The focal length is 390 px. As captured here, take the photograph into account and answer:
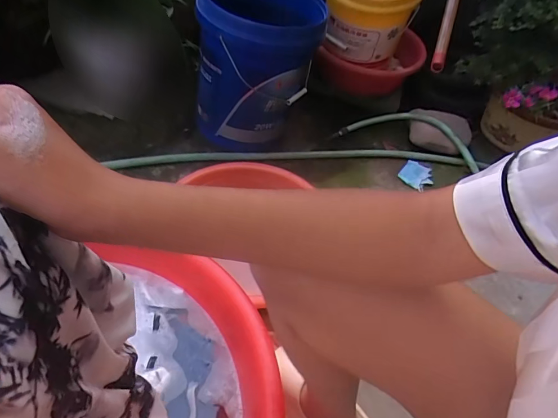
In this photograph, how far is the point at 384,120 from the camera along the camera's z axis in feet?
3.933

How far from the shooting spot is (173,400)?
556 millimetres

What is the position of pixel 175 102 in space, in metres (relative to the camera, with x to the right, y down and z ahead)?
(-0.284, -0.294, 1.062)

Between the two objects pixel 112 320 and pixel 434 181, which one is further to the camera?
pixel 434 181

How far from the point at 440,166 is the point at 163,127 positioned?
2.600ft

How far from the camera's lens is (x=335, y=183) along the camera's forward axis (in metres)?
1.055

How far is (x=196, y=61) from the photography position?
3.542 feet

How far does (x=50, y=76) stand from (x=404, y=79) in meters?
1.011

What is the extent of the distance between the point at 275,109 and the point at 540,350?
829 mm

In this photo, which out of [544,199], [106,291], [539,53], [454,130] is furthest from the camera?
[454,130]

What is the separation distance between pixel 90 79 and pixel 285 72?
1.837 ft

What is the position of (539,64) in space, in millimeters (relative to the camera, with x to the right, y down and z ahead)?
(677, -378, 1041)

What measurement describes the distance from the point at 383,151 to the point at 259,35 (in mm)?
499

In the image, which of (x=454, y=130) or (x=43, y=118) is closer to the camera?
(x=43, y=118)

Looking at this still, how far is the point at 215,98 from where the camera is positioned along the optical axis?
39.32 inches

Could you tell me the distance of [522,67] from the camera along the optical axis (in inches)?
40.56

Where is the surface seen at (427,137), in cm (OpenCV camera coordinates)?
(43.1, -20.9, 115.2)

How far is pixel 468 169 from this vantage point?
1.129m

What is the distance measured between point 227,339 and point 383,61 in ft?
2.984

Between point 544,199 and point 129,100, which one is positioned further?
point 129,100

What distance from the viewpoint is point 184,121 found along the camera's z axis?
1.094 meters

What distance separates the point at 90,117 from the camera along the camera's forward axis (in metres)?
1.068

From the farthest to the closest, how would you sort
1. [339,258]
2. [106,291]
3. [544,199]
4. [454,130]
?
1. [454,130]
2. [106,291]
3. [339,258]
4. [544,199]
